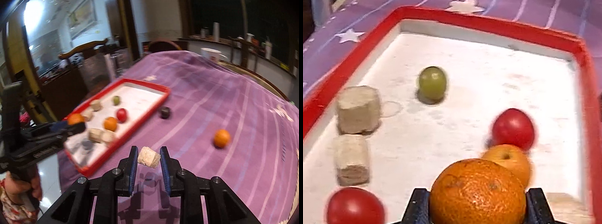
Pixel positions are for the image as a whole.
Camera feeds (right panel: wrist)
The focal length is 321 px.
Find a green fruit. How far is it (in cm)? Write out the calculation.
Pixel: (432, 84)
Edge pixels: (432, 66), (432, 101)
Apparent size = 101 − 66 = 35 px
Actual size ≈ 2.8 cm
Depth = focal length × actual size ÷ apparent size = 321 × 2.8 ÷ 35 = 25.7 cm
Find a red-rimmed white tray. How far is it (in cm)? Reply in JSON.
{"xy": [593, 117], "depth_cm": 22.8}
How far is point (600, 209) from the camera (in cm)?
17.0
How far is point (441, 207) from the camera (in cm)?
10.4
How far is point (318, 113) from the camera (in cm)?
21.7
